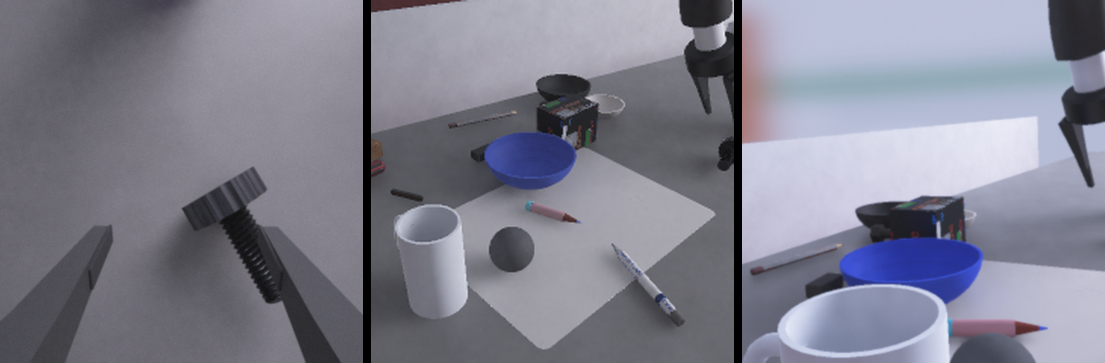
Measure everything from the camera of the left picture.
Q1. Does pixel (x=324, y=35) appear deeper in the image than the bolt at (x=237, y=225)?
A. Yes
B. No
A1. A.

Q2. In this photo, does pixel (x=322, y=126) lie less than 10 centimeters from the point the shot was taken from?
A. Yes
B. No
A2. B.

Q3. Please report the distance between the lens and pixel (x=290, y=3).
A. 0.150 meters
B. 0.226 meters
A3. B.

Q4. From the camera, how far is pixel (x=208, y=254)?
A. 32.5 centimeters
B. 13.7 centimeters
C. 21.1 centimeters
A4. C.

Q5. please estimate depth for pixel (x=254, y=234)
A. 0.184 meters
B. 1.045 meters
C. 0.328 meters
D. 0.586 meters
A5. A.

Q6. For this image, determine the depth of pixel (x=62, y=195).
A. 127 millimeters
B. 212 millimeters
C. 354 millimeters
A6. B.

